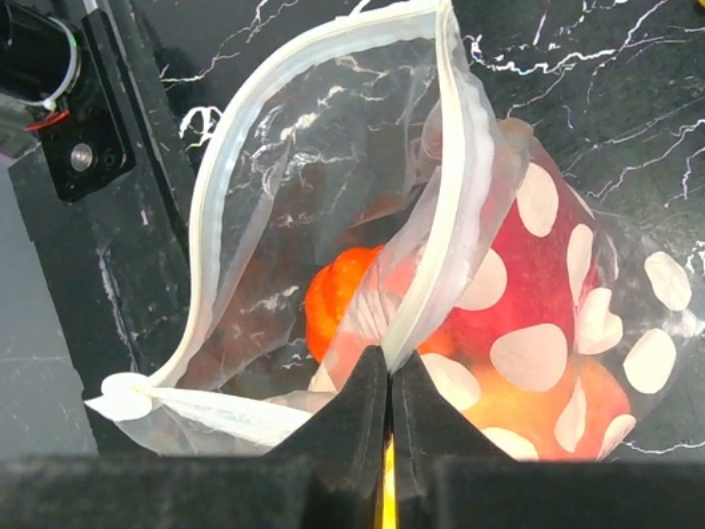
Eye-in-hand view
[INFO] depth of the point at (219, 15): 15.9 in.
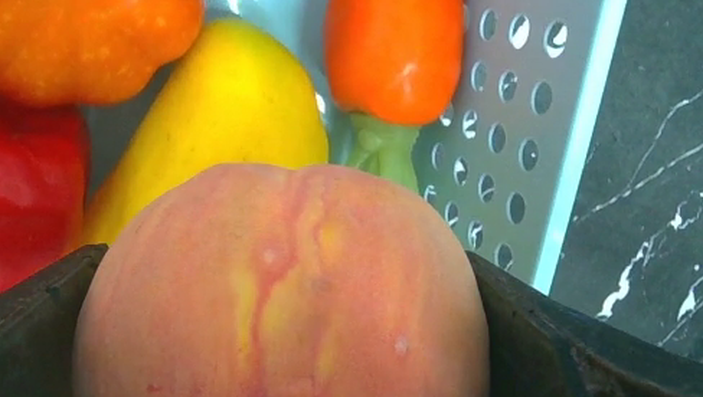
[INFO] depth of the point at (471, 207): 7.5 in.
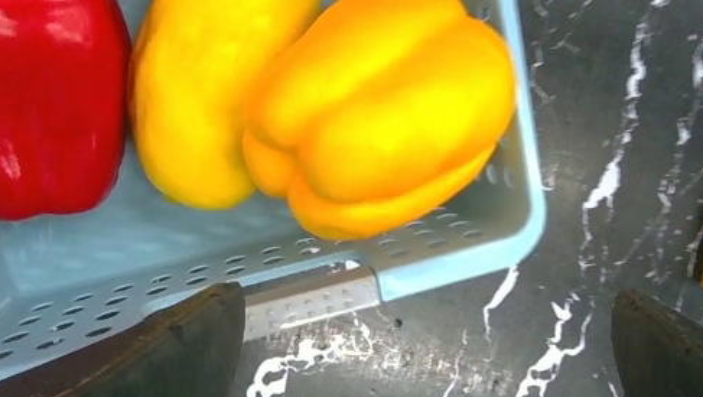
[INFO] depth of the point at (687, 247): 12.7 in.
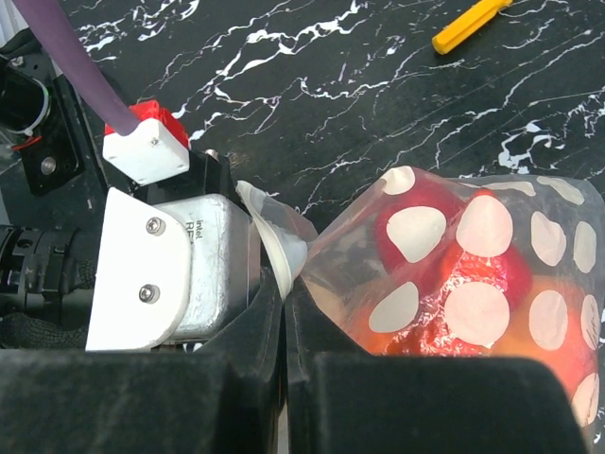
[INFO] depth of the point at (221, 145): 15.3 in.
